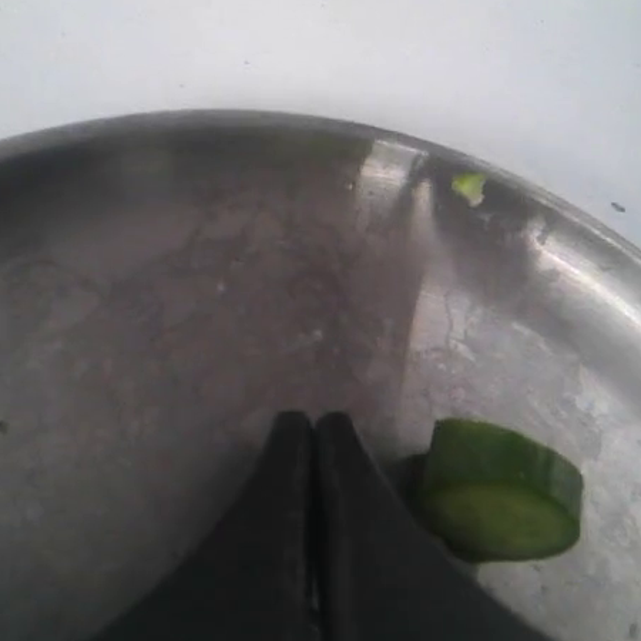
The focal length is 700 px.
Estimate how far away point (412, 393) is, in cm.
14.9
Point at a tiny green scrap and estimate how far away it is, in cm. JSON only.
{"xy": [469, 183], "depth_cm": 16.2}
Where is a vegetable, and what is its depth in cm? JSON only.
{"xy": [497, 493], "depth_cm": 12.5}
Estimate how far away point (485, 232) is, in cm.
16.3
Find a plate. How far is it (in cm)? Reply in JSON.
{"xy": [0, 510], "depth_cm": 11.5}
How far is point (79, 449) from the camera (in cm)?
12.3
